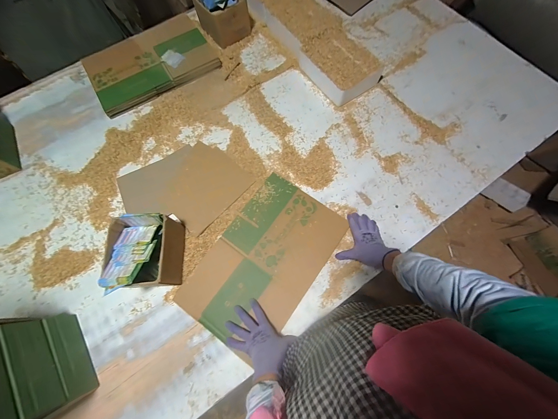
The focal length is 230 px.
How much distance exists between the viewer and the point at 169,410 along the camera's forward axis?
1.838ft

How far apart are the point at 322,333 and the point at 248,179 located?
1.575ft

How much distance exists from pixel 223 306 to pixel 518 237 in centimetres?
166.8

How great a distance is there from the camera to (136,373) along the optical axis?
1.903 ft

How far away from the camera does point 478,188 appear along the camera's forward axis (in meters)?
0.715

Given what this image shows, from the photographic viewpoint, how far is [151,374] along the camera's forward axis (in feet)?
1.900

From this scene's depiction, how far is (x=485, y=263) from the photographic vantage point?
1.344 m

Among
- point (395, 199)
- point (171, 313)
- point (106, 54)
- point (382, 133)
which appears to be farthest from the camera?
point (106, 54)

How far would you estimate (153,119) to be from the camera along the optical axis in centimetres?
80.4

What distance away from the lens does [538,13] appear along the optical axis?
116.6 cm

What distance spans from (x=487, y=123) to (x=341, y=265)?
718 mm

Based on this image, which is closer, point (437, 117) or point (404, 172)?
point (404, 172)

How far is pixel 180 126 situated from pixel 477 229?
5.558 feet

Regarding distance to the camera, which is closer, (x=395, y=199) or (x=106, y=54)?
(x=395, y=199)

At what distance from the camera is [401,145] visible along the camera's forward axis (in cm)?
77.3

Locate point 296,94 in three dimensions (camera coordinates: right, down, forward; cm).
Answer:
(6.3, -42.1, 85.6)

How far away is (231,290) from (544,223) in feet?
5.935

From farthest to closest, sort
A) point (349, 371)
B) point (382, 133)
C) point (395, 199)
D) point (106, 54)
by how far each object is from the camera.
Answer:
point (106, 54) → point (382, 133) → point (395, 199) → point (349, 371)

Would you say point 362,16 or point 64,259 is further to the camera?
point 362,16

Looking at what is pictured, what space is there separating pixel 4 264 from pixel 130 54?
0.796 m

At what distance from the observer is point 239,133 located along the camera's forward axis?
79.1 cm

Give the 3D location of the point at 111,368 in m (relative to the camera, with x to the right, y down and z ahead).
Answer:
(-0.416, 0.396, 0.583)

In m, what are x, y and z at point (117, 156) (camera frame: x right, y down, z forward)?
(-0.526, -0.171, 0.764)
